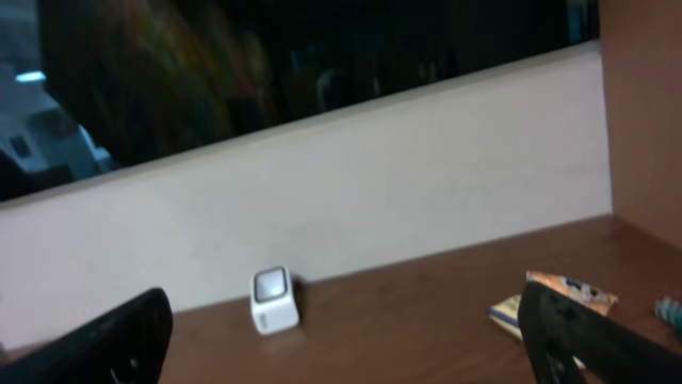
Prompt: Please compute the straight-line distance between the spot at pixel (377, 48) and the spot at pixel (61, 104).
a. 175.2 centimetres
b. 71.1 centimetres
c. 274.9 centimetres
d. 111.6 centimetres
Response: b.

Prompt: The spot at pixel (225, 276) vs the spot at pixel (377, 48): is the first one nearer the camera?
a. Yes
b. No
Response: b.

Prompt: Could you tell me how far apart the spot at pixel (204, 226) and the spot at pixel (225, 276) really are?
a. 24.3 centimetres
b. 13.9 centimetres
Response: b.

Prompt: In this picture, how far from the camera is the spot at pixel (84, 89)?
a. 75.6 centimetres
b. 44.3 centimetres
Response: a.

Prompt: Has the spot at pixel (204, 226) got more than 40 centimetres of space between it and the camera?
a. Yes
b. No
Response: a.

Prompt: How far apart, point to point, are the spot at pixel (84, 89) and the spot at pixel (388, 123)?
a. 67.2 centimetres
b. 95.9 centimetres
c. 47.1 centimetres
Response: a.

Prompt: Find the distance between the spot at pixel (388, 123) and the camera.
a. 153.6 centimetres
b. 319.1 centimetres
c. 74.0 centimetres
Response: c.

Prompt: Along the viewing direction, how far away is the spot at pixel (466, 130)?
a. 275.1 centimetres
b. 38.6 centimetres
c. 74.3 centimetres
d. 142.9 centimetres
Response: c.

